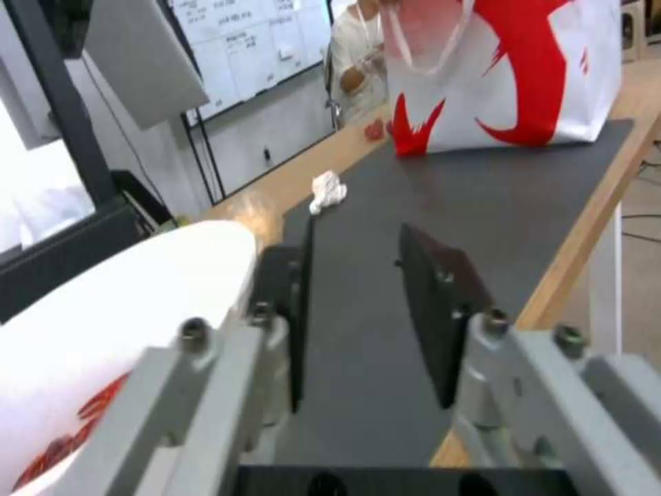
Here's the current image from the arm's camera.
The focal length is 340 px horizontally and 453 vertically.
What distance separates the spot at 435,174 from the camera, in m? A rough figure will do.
The camera is 0.49 m from the spot at 435,174.
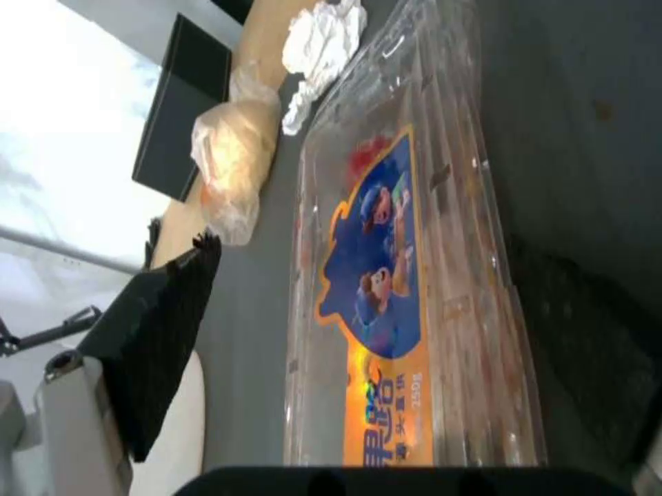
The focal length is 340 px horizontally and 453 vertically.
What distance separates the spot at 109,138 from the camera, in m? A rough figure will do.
The camera is 0.70 m from the spot at 109,138.
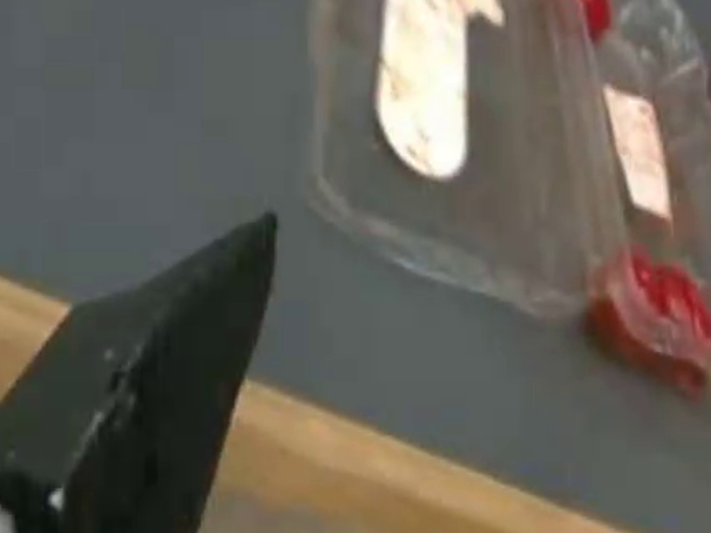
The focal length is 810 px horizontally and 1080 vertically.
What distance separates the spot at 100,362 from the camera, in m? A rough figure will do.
The camera is 0.09 m from the spot at 100,362.
